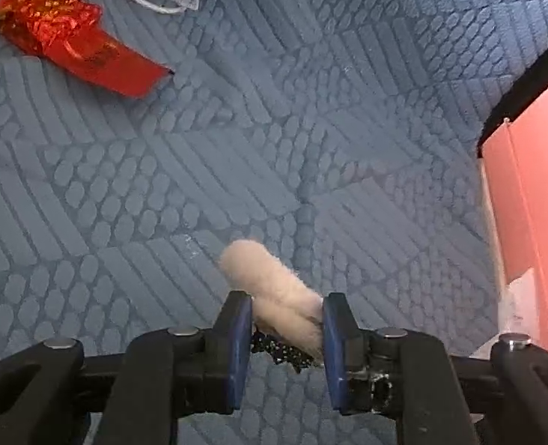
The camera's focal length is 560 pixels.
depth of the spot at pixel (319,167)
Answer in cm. From the viewpoint of this photo, the spot at pixel (319,167) is 32.8 cm away.
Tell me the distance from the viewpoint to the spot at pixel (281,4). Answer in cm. From the lens, the spot at pixel (281,4) is about 36.8 cm away.
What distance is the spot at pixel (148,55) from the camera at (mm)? Along the camera's viewing axis, the spot at pixel (148,55) is 315 mm out.
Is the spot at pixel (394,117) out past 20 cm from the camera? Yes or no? Yes.
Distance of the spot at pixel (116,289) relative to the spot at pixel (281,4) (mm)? The estimated distance from the spot at pixel (116,289) to the spot at pixel (281,4) is 237 mm.
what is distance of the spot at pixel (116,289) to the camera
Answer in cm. The distance between the lens and the spot at pixel (116,289) is 23.0 cm.
